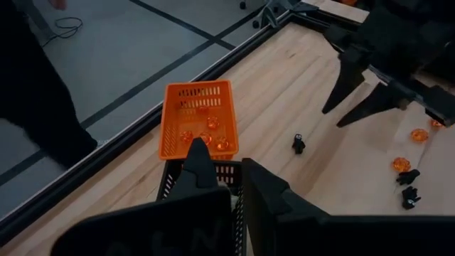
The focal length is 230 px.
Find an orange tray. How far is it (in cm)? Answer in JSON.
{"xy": [170, 121], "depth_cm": 38.9}
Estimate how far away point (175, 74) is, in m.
1.843
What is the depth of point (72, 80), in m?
1.817
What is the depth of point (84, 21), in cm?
236.4
